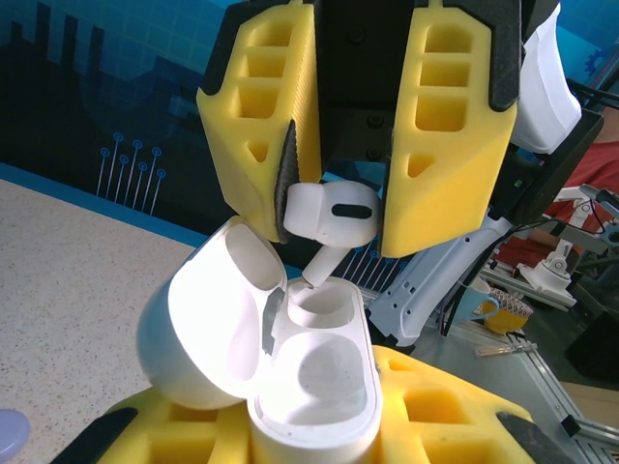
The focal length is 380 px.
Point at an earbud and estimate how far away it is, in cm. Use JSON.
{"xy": [330, 211], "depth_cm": 7.9}
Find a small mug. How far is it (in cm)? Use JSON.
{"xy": [481, 304], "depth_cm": 86.3}
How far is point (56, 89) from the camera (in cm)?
66.4
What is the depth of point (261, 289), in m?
0.09
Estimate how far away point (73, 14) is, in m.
0.61
